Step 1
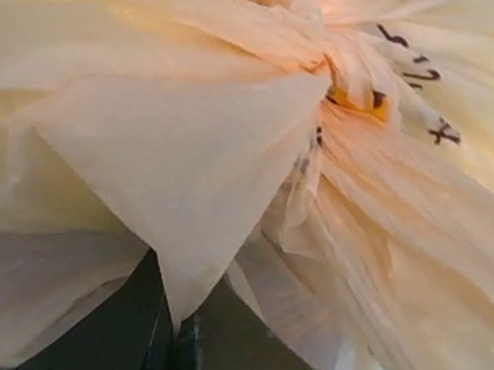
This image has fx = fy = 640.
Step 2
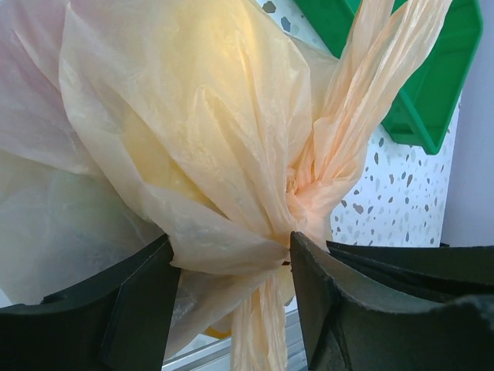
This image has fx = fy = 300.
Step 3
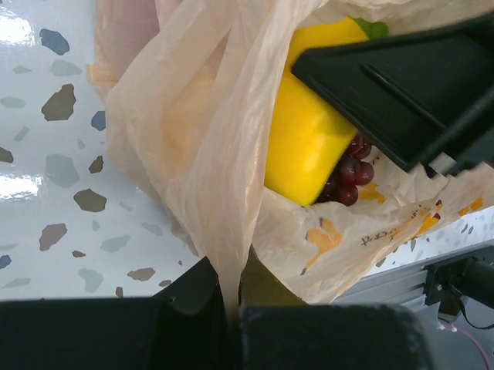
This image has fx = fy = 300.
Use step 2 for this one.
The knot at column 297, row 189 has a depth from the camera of 17.5 cm.
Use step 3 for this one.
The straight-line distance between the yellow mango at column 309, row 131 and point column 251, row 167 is 7.6 cm.
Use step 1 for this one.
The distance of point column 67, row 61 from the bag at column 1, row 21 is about 1.6 cm.
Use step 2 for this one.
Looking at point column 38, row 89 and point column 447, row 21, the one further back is point column 447, row 21.
